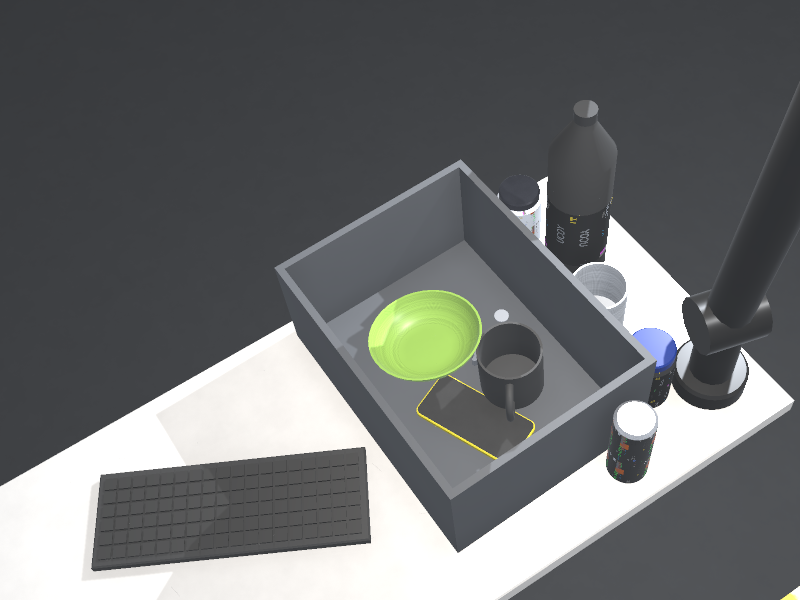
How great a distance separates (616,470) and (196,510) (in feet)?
1.775

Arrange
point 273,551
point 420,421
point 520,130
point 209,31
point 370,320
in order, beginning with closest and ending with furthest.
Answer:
point 273,551 → point 420,421 → point 370,320 → point 520,130 → point 209,31

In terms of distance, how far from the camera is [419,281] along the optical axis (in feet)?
5.015

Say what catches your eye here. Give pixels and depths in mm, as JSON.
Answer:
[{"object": "can", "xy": [631, 441], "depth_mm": 1224}, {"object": "mug", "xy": [510, 359], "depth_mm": 1420}]

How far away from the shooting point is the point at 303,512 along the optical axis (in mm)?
1333

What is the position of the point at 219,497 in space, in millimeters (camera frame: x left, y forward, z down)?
(235, 1353, 257)

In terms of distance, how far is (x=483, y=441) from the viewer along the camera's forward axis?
136.7 cm

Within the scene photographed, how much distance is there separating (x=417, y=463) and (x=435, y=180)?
1.340 feet

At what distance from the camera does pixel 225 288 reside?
2.633 m

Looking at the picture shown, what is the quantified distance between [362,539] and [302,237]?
1.484m

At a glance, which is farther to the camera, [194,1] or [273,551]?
[194,1]

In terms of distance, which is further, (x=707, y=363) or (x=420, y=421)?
(x=420, y=421)

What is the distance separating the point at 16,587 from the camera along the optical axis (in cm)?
132.9

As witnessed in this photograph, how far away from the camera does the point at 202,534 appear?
1.326 metres

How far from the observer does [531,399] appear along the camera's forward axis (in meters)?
1.375

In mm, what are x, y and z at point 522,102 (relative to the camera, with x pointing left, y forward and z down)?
(-341, 2890, -550)

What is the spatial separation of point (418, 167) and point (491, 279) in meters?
1.320

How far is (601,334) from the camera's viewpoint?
1.306m
